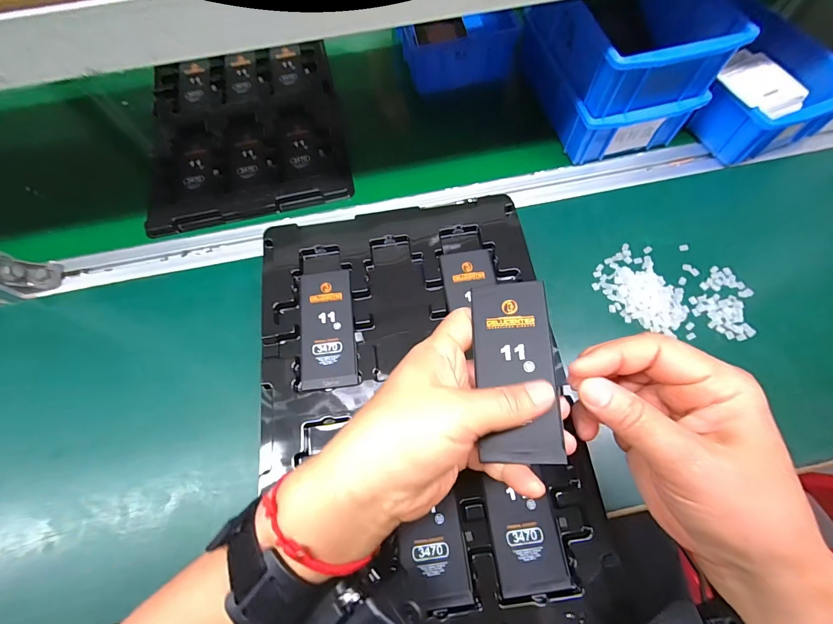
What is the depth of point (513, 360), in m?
0.209
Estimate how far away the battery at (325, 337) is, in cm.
30.7
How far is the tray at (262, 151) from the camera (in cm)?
47.0
